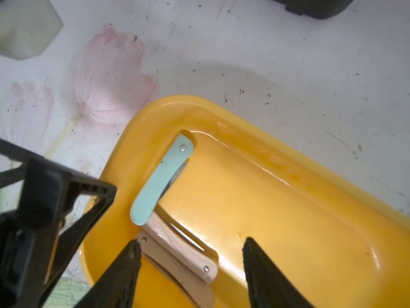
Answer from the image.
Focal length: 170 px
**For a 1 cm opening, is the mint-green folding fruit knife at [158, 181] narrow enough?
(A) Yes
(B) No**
(B) No

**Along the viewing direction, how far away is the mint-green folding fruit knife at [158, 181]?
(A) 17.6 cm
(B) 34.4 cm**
(A) 17.6 cm

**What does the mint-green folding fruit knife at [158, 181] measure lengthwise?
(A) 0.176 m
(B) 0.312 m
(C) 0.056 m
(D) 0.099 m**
(D) 0.099 m

